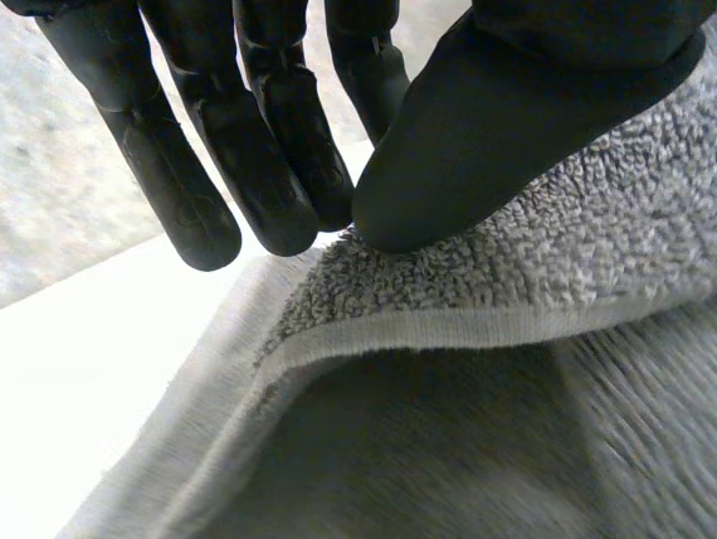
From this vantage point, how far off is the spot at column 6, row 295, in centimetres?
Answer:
53
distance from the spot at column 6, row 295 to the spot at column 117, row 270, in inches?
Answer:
5
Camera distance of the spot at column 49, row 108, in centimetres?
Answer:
55
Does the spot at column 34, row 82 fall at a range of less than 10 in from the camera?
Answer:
no
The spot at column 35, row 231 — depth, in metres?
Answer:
0.55
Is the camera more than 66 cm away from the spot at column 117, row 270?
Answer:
no
